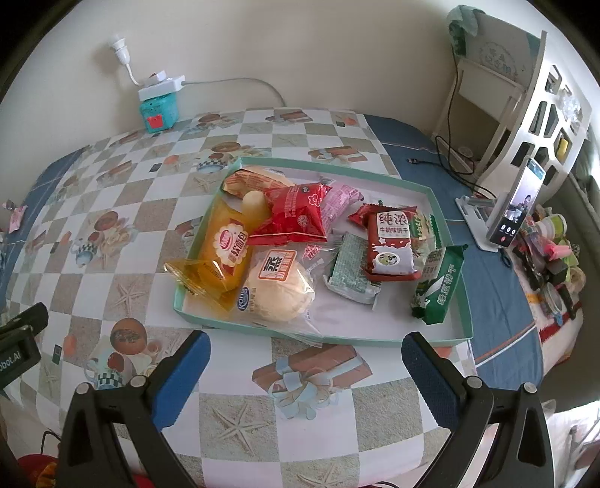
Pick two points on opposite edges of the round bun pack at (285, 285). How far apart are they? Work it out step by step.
True span ≈ 7.1 cm
Edges: (276, 330), (294, 243)
Span in the image = √((294 - 276)² + (330 - 243)²) = 89 px
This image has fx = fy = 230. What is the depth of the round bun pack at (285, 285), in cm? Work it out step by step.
Depth = focal length × true span / span in the image = 230 × 7.1 / 89 = 18.3 cm
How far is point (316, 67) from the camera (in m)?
0.394
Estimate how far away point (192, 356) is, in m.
0.083
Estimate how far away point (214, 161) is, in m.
0.330
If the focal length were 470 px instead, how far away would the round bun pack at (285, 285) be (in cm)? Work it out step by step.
Depth = focal length × true span / span in the image = 470 × 7.1 / 89 = 37.5 cm
